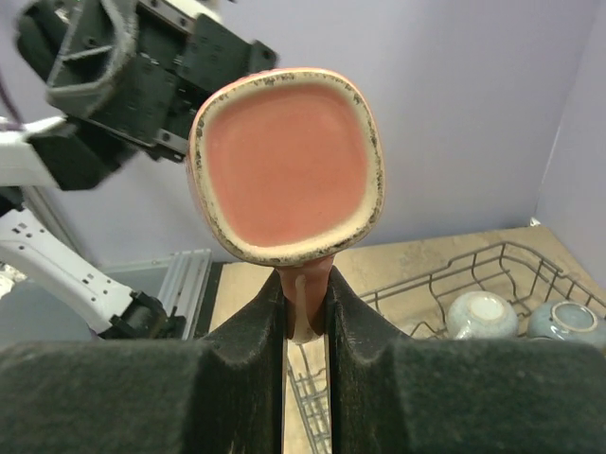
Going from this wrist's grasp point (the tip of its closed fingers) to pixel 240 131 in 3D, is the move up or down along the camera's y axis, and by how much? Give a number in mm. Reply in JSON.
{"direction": "up", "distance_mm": 39}

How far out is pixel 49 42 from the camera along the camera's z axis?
260mm

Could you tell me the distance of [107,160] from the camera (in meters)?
0.328

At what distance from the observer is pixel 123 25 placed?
204 millimetres

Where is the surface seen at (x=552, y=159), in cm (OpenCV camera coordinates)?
(48.9, -14.6, 74.0)

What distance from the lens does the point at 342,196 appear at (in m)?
0.089

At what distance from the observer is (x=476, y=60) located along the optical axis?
0.624 metres

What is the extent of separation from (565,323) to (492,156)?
1.205 feet

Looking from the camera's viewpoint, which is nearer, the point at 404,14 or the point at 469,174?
the point at 404,14

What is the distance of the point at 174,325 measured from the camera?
69.2 cm

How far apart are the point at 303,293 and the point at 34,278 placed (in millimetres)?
534

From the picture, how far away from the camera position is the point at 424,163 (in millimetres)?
740

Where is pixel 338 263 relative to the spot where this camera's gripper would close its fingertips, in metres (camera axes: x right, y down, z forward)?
(0.062, 0.050, 0.633)

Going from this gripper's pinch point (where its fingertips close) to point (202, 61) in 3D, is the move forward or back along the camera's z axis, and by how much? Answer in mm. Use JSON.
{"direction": "forward", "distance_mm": 97}

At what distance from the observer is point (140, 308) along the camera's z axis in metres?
0.556

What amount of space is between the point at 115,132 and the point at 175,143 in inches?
1.43

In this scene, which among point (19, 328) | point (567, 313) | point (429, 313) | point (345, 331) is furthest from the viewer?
point (19, 328)

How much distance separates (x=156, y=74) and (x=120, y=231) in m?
0.674

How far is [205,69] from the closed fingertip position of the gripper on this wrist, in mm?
174

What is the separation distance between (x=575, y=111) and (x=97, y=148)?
758 mm

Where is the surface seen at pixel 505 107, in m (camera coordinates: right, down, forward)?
(0.360, -0.229, 0.676)

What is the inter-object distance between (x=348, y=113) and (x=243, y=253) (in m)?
0.041

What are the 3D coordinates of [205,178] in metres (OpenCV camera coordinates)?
(-0.024, -0.013, 0.087)

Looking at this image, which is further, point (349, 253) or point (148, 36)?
point (349, 253)

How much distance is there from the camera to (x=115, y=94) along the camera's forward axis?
22.3 cm

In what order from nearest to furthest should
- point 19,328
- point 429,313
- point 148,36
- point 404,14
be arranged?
point 148,36, point 404,14, point 429,313, point 19,328

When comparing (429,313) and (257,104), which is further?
(429,313)
